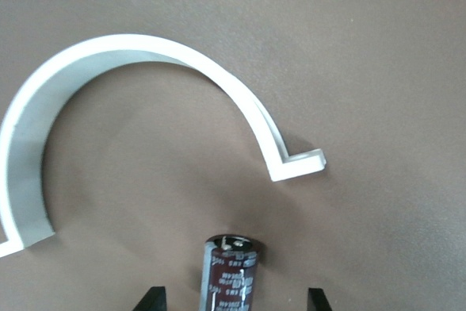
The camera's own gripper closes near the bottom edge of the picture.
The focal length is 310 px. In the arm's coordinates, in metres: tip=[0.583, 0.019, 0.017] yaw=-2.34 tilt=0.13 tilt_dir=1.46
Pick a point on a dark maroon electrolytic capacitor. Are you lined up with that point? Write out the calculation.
Dark maroon electrolytic capacitor: at (231, 282)
Where the gripper would land: (236, 310)
Error right in the image ≈ -0.001 m
Error up in the image ≈ 0.017 m
Image right, in the arm's axes = (cos(yaw), sin(yaw)) = (cos(-2.34), sin(-2.34)) = (-0.696, -0.718)
Image up, in the arm's axes = (-sin(yaw), cos(yaw)) = (0.718, -0.696)
Move = error right * image right + error up * image up = -0.001 * (-0.696, -0.718) + 0.017 * (0.718, -0.696) = (0.013, -0.011) m
Target = tip + move = (0.583, 0.019) + (0.013, -0.011) = (0.596, 0.008) m
Distance to move = sqrt(0.013^2 + (-0.011)^2) = 0.017 m
Lined up (within 0.02 m)? 0.017 < 0.02, so yes
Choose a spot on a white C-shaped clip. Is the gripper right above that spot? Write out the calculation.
White C-shaped clip: at (128, 49)
Where the gripper would land: (236, 310)
Error right in the image ≈ -0.053 m
Error up in the image ≈ 0.137 m
Image right, in the arm's axes = (cos(yaw), sin(yaw)) = (cos(-2.34), sin(-2.34)) = (-0.696, -0.718)
Image up, in the arm's axes = (-sin(yaw), cos(yaw)) = (0.718, -0.696)
Move = error right * image right + error up * image up = -0.053 * (-0.696, -0.718) + 0.137 * (0.718, -0.696) = (0.135, -0.057) m
Target = tip + move = (0.583, 0.019) + (0.135, -0.057) = (0.718, -0.038) m
Distance to move = sqrt(0.135^2 + (-0.057)^2) = 0.147 m
Lined up (within 0.02 m)? 0.147 >= 0.02, so no
